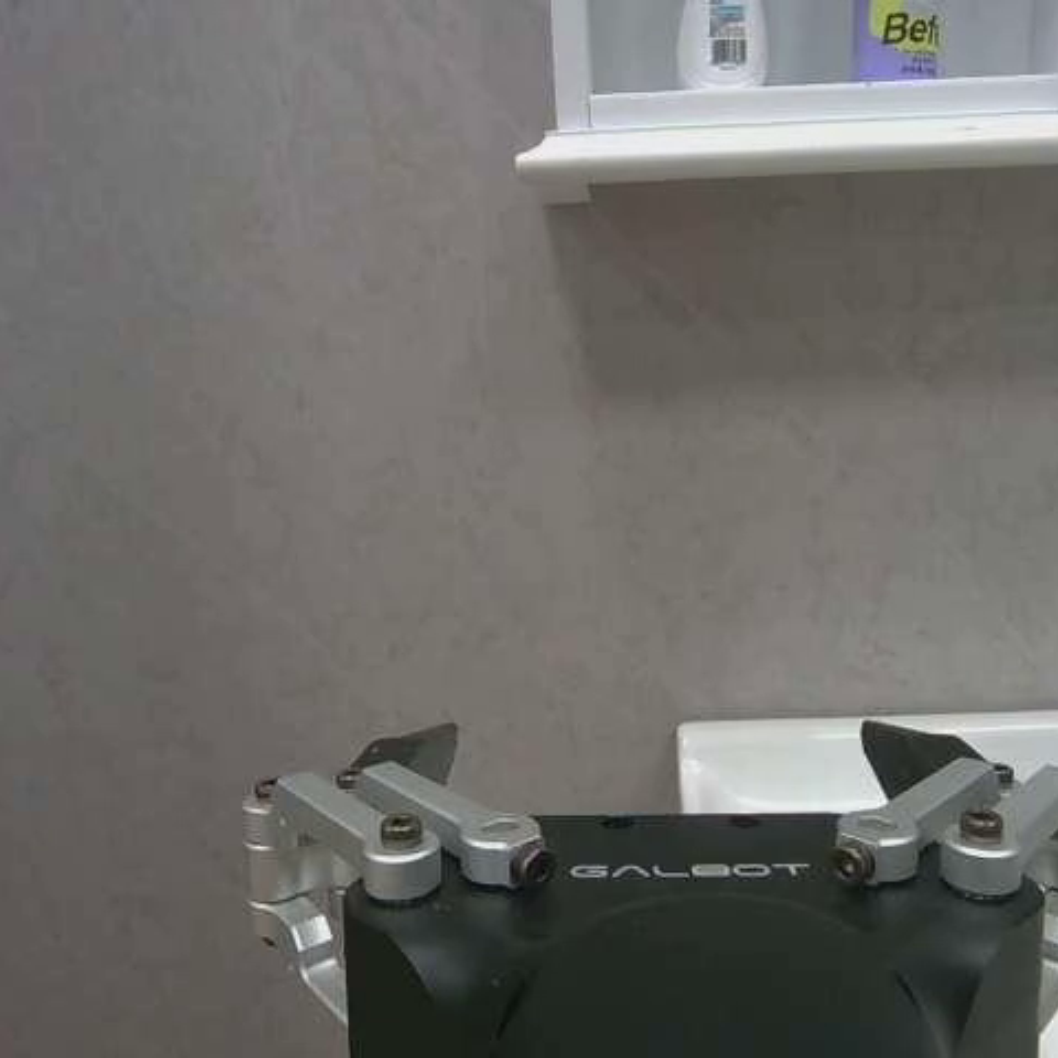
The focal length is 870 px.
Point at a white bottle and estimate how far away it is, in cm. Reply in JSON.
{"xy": [724, 54], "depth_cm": 45.6}
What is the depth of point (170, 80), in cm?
53.7
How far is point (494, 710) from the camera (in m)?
0.645
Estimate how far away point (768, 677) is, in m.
0.631
